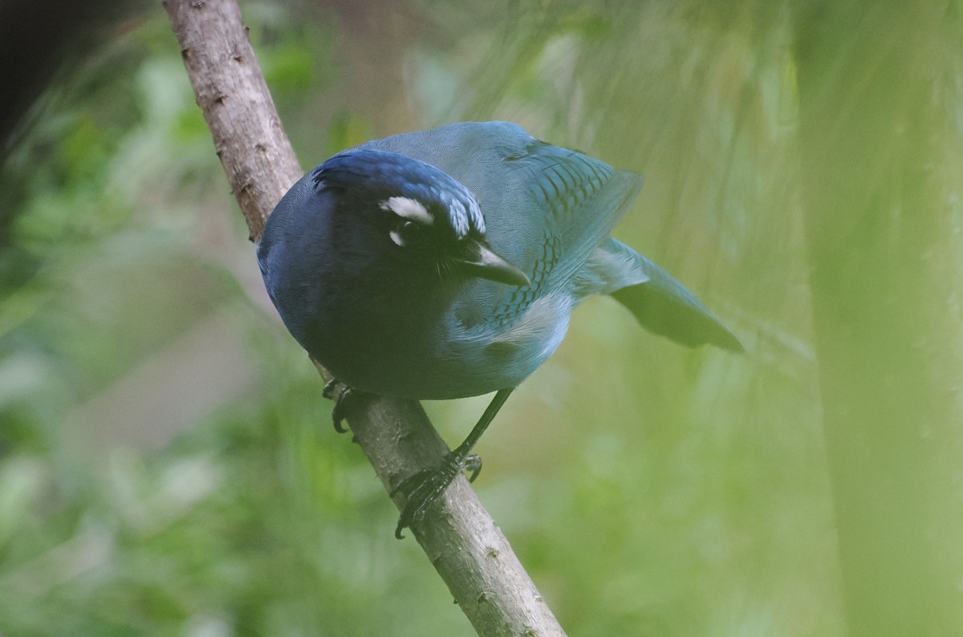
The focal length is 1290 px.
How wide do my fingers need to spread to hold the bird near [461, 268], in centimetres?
10.8 cm.
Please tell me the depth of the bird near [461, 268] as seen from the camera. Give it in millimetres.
378 mm.
